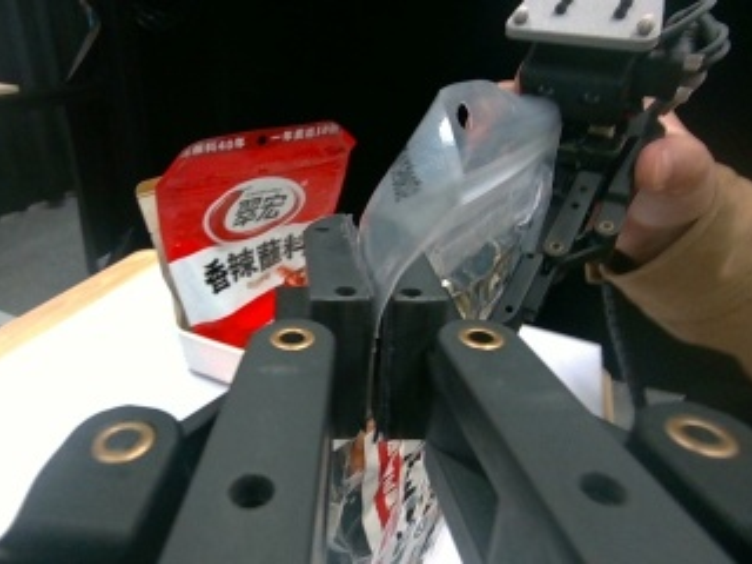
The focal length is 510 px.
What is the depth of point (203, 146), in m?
0.350
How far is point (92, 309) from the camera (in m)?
0.548
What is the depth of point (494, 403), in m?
0.062
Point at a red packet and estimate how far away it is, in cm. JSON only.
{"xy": [250, 182], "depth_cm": 38.9}
